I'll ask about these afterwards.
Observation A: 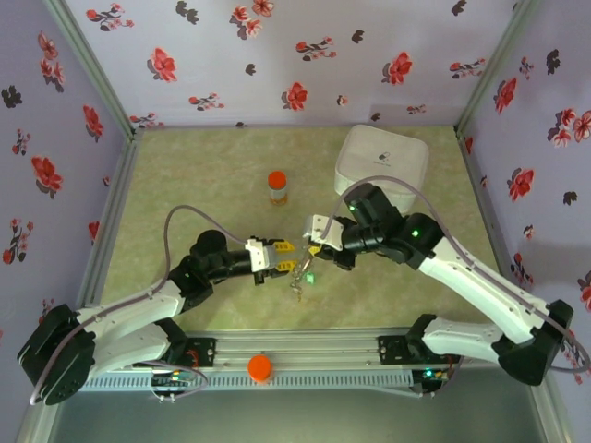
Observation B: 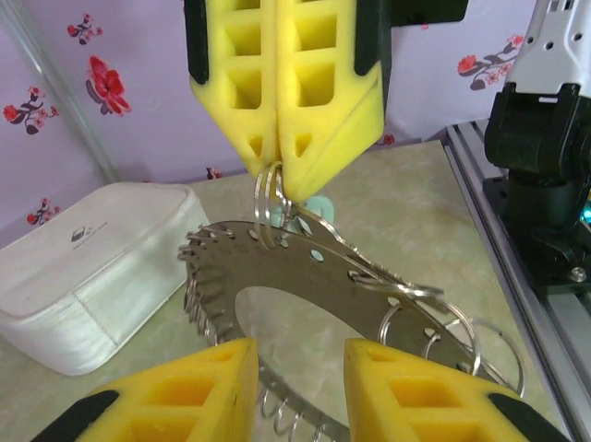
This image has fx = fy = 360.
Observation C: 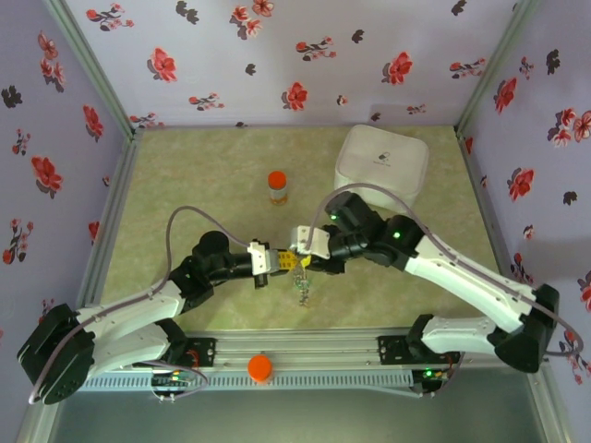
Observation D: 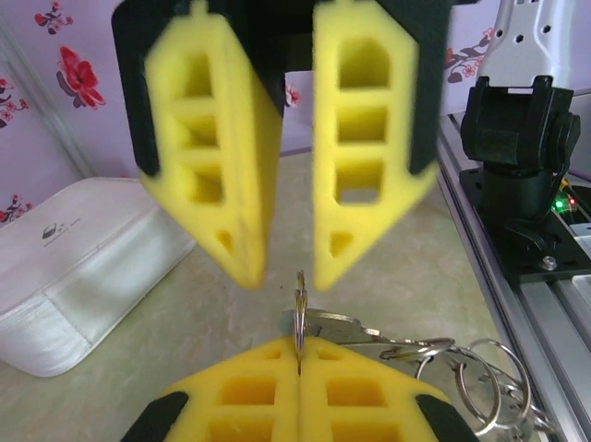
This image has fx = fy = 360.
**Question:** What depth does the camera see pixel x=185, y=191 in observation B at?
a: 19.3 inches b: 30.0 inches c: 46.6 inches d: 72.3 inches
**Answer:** a

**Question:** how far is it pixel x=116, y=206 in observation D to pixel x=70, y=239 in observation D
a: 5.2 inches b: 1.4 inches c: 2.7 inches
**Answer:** c

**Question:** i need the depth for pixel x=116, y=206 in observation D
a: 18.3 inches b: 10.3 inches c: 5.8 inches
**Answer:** a

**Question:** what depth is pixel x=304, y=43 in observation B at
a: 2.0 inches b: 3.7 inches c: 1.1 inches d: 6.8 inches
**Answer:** b

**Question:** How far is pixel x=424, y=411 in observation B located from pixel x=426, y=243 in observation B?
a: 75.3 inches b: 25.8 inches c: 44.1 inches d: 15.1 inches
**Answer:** d

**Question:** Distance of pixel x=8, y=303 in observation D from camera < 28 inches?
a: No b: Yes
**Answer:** b

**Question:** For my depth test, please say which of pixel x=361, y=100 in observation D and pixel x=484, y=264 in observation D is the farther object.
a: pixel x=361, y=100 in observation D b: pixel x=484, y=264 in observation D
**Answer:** b

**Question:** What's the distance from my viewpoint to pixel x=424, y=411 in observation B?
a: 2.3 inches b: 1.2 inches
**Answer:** a

